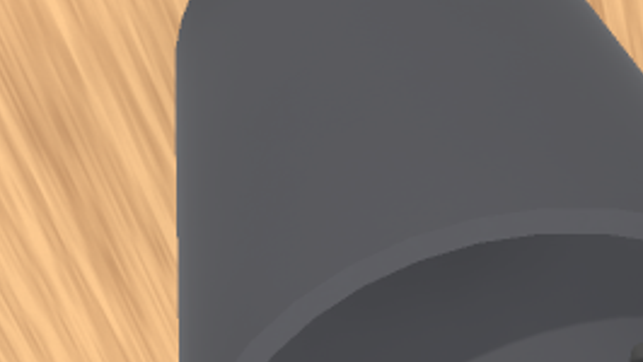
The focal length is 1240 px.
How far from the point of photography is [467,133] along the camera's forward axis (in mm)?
139

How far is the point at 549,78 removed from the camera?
0.152m

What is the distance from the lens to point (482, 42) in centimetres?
15.9

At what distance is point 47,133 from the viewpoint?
0.241 meters

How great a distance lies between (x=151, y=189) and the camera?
250mm

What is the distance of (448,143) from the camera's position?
5.41 inches

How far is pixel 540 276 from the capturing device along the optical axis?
0.744ft
